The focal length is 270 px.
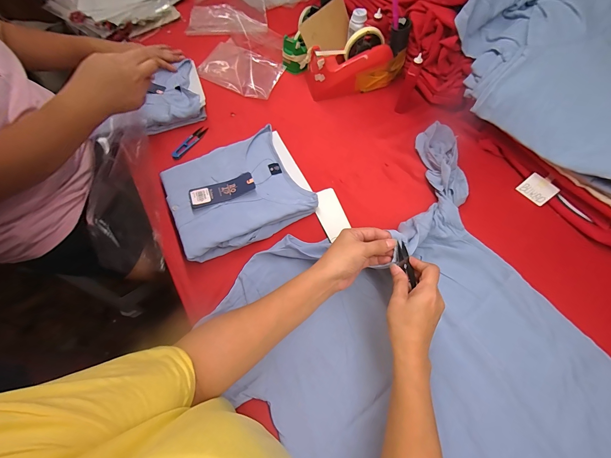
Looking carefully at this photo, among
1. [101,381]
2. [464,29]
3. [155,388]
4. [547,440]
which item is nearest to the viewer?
[101,381]

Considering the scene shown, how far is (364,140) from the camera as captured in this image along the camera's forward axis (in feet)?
1.946

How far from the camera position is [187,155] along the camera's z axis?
0.592 meters

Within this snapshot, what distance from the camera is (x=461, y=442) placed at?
37.6 centimetres

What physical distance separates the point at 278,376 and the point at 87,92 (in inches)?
21.65

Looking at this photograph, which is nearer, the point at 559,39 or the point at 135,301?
the point at 559,39

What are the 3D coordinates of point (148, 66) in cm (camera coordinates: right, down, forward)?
(-27.5, -28.6, 47.2)

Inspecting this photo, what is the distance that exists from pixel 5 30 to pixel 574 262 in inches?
52.74

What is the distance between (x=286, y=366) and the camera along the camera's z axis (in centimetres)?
41.5

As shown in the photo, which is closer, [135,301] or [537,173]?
[537,173]

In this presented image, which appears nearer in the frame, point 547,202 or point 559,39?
point 559,39

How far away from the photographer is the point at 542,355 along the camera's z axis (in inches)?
16.11

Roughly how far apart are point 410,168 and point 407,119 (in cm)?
14.5

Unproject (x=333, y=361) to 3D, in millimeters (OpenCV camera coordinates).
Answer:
(44, 208, 421)

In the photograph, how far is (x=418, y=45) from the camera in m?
0.575

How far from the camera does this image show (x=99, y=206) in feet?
1.774

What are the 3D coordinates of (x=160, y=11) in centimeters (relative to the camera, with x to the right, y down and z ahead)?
(-40.7, -61.4, 75.5)

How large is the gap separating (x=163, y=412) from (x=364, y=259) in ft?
0.879

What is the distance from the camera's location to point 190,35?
2.536 ft

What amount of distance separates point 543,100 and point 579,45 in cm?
9.2

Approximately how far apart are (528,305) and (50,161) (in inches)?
33.40

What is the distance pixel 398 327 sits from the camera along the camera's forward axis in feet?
1.087

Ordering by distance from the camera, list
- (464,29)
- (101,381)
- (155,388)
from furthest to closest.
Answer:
(464,29), (155,388), (101,381)
